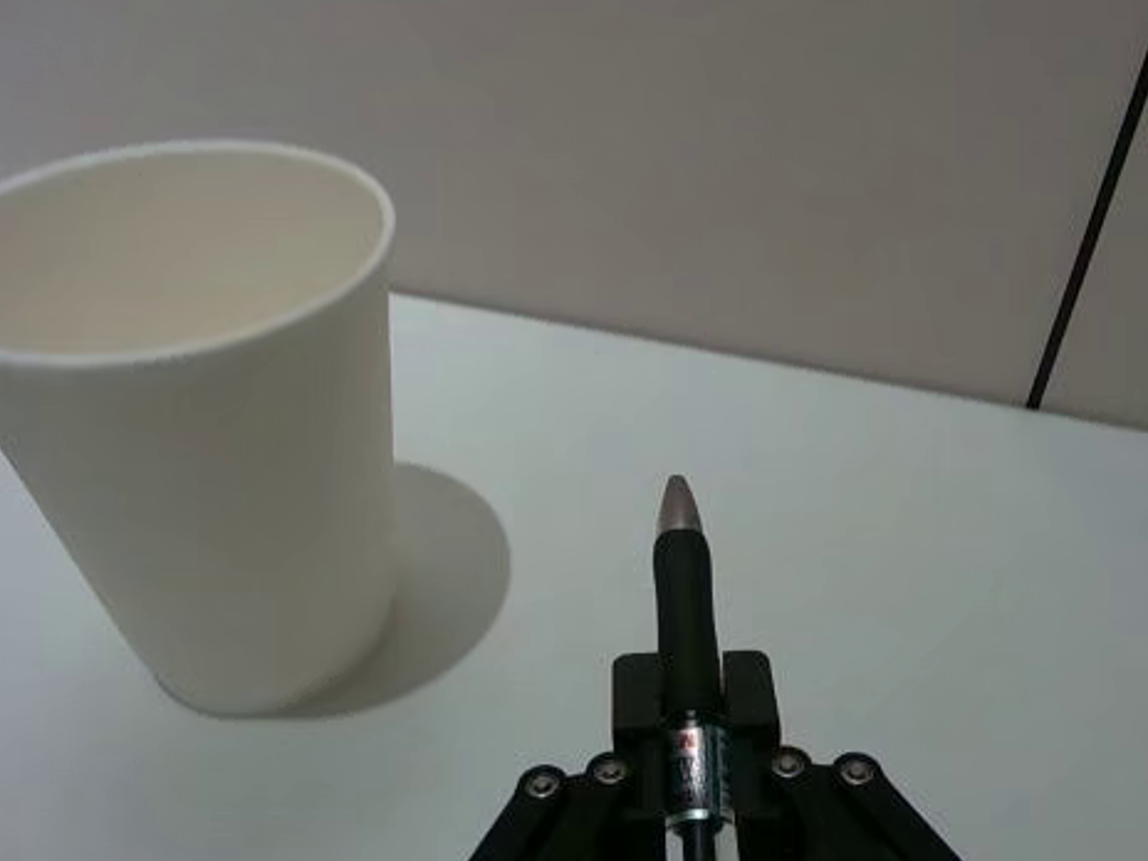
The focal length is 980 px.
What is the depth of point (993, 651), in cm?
27.1
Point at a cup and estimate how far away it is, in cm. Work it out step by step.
Location: (159, 317)
Edge pixels: (74, 160), (390, 606)
Span in the image = √((390 - 74)² + (606 - 160)²) = 547 px
Physical span ≈ 12.7 cm
Depth = focal length × physical span / span in the image = 980 × 12.7 / 547 = 22.8 cm
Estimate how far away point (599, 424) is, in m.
0.334
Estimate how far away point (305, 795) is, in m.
0.234
